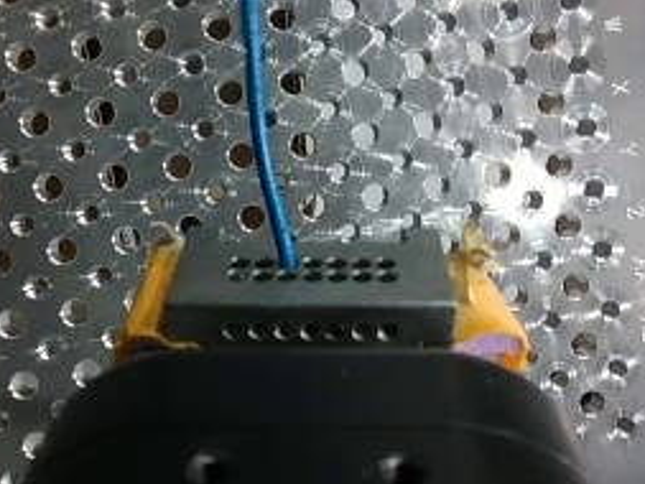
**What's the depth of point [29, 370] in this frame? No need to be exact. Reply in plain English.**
About 0.24m.

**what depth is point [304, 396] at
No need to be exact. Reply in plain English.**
About 0.08m from the camera.

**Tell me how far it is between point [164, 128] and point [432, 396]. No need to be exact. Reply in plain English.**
Roughly 0.18m in a straight line.

